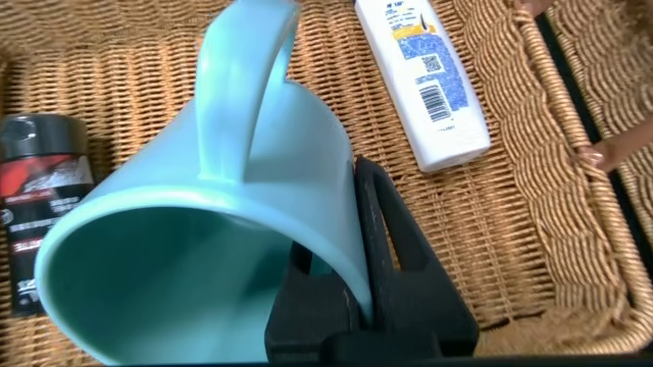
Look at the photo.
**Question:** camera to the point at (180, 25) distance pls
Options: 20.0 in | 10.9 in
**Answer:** 10.9 in

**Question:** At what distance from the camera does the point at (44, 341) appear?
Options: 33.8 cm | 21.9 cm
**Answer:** 21.9 cm

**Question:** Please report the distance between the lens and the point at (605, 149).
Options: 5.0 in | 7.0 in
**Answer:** 7.0 in

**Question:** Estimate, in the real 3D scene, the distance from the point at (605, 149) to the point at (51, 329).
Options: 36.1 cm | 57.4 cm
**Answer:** 36.1 cm

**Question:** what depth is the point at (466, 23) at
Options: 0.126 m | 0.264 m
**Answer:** 0.264 m

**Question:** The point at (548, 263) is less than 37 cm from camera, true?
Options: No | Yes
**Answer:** Yes

